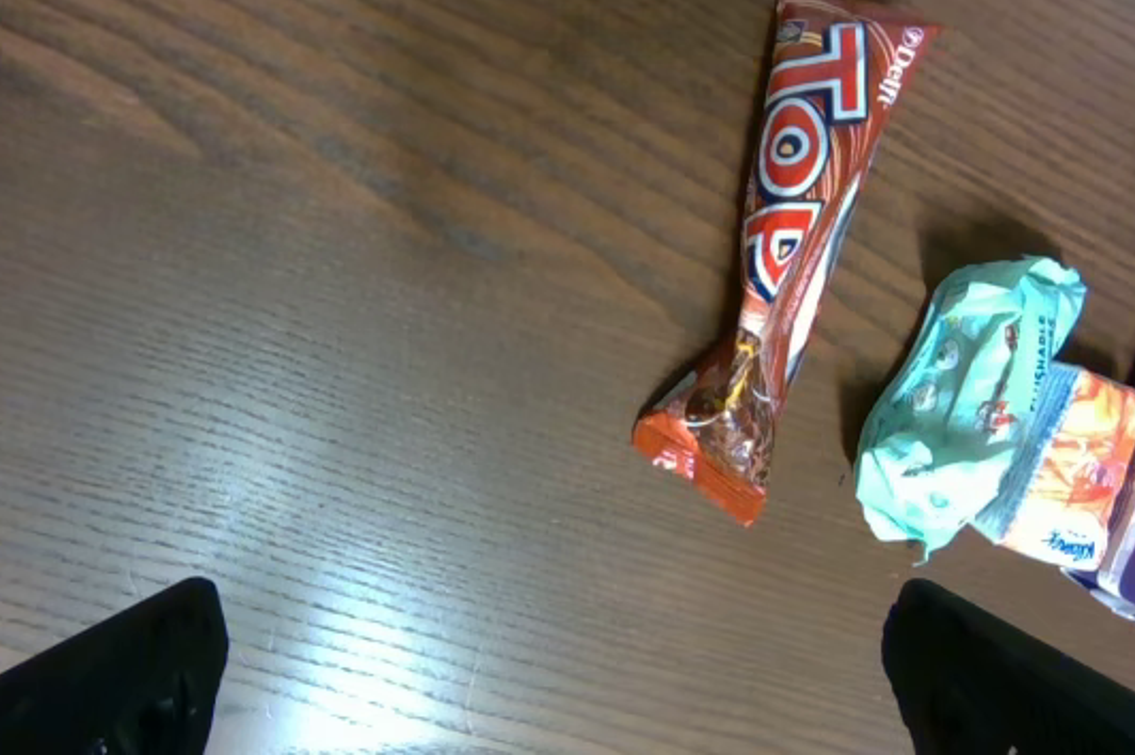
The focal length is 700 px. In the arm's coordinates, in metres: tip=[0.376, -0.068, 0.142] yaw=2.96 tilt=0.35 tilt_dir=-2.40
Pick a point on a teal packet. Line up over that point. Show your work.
Teal packet: pixel (954, 412)
Spot straight below the gripper: (456, 393)
Offset right in the image: about 0.170 m
Offset up in the image: about -0.004 m
Image right, in the arm's axes = (cos(yaw), sin(yaw)) = (cos(2.96), sin(2.96)) = (-0.984, 0.181)
Image up, in the arm's axes = (-sin(yaw), cos(yaw)) = (-0.181, -0.984)
Move = offset right * image right + offset up * image up = 0.170 * (-0.984, 0.181) + (-0.004) * (-0.181, -0.984) = (-0.167, 0.035) m
Target = tip + move = (0.376, -0.068) + (-0.167, 0.035) = (0.209, -0.033) m
Length of the move = sqrt((-0.167)^2 + 0.035^2) = 0.171 m
Lined up already (within 0.02 m)? 0.171 >= 0.02, so no
